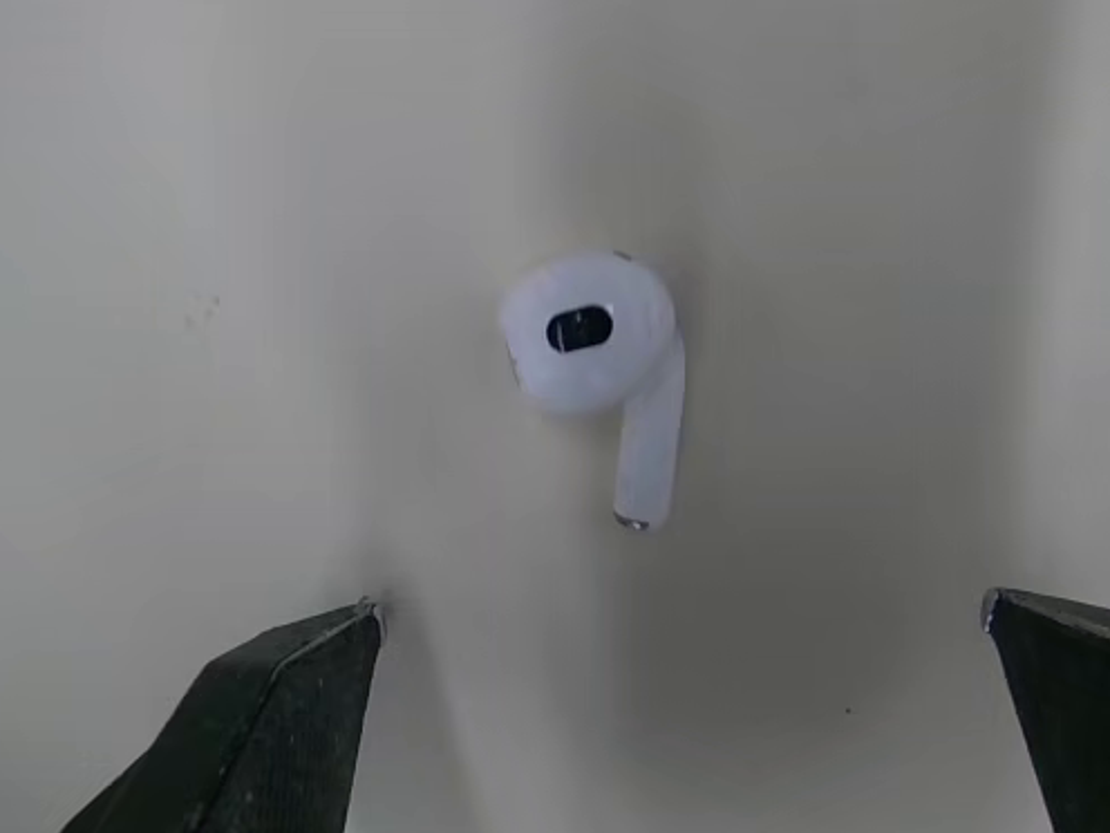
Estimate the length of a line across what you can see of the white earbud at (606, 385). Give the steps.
Real span ≈ 3.3 cm
Edge pixels: (572, 257), (646, 529)
Span in pixels = √((646 - 572)² + (529 - 257)²) = 282 px
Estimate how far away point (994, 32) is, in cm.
8.7
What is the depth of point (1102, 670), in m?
0.079
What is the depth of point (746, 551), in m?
0.108
